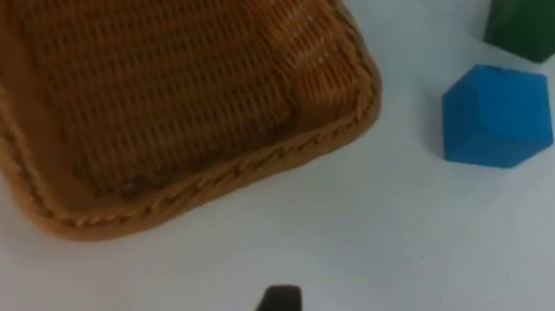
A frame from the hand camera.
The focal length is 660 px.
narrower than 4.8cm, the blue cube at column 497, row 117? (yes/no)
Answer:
no
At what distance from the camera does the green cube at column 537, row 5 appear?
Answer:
44.3cm
